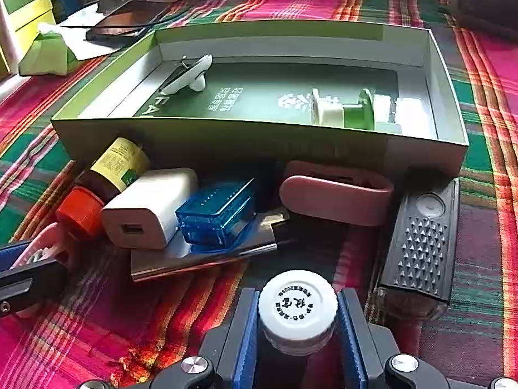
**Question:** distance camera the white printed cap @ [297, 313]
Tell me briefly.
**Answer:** Around 4.3 in.

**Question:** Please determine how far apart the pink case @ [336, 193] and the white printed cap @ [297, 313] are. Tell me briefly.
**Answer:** Around 2.1 in, point to point.

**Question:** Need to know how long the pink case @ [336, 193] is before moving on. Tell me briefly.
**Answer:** Roughly 1.8 in.

